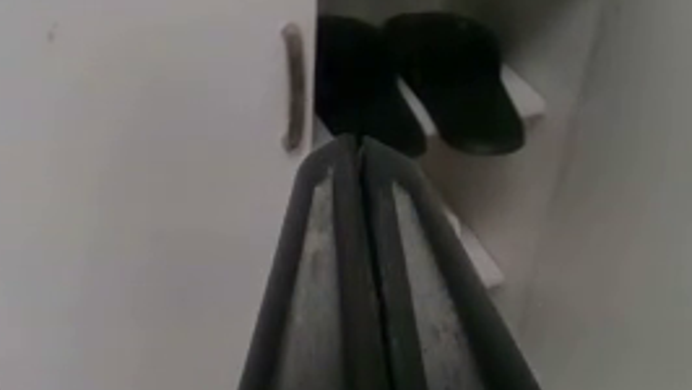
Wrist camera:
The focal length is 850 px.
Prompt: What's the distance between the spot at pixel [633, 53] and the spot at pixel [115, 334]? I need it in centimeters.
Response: Approximately 43.0 cm.

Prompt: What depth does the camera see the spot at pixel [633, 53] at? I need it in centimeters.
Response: Roughly 63.6 cm.

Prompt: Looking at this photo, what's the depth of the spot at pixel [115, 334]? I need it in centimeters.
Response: I'd estimate 61.2 cm.

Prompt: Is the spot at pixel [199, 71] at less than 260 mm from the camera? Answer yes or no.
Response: No

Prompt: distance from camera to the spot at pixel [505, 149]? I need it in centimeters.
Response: It's roughly 69.7 cm from the lens.

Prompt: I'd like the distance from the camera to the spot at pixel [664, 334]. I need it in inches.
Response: Estimated at 26.8 in.

